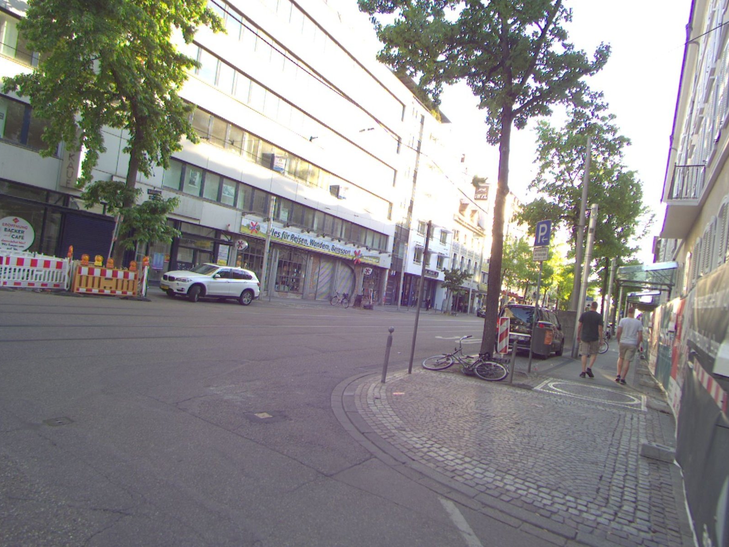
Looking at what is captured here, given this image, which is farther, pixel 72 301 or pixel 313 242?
pixel 313 242

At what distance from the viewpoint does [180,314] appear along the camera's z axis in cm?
1377

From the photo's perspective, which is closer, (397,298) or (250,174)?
(250,174)

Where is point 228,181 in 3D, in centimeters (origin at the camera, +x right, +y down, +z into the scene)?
(-832, -540, 2791)

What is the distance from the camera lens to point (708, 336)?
330 cm

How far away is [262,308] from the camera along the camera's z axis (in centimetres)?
2205

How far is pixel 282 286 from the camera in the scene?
128 feet

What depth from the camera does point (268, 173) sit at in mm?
29602

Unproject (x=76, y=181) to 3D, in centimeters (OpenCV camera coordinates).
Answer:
(-1028, -316, 1651)

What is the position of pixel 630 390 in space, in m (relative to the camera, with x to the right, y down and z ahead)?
(5.97, 2.52, 9.84)

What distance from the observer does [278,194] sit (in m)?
30.5

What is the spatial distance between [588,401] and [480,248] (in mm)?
61480

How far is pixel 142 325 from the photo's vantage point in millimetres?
10437

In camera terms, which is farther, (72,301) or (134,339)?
(72,301)

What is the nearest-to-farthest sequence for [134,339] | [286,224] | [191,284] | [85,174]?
[134,339]
[85,174]
[191,284]
[286,224]

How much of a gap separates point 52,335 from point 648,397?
1146cm

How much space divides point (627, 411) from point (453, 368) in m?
3.80

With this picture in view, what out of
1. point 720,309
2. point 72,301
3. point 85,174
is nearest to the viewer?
point 720,309

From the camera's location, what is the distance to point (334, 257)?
37.3 meters

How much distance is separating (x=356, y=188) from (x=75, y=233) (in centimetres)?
2227

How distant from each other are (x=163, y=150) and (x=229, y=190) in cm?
853

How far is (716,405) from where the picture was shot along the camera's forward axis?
2.78m

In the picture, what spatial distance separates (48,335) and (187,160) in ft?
60.8
